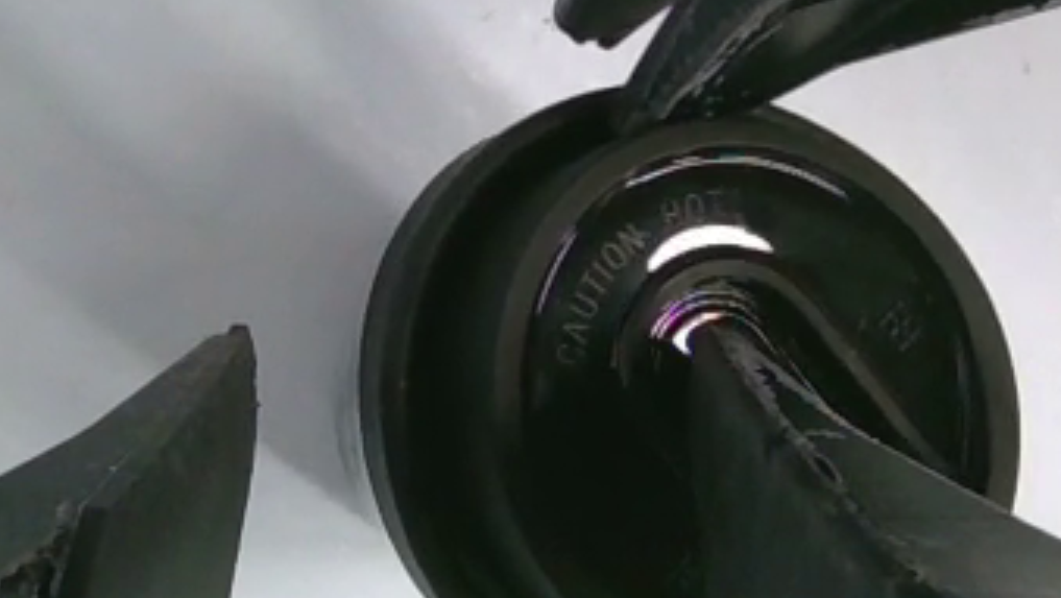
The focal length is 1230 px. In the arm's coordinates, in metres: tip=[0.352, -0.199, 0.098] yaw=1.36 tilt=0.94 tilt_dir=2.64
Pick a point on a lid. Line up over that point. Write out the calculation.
Lid: pixel (602, 458)
Going straight down, the gripper lands at: (465, 368)
Gap right in the picture ~ 0.013 m
Gap up in the picture ~ -0.010 m
Picture right, in the arm's axes = (cos(yaw), sin(yaw)) = (cos(1.36), sin(1.36)) = (0.209, 0.978)
Picture up, in the arm's axes = (-sin(yaw), cos(yaw)) = (-0.978, 0.209)
Move = gap right * picture right + gap up * picture up = 0.013 * (0.209, 0.978) + (-0.010) * (-0.978, 0.209) = (0.012, 0.011) m
Target = tip + move = (0.352, -0.199) + (0.012, 0.011) = (0.364, -0.188) m
Length of the move = sqrt(0.012**2 + 0.011**2) = 0.016 m
Lined up to begin with (within 0.02 m)? 0.016 < 0.02, so yes
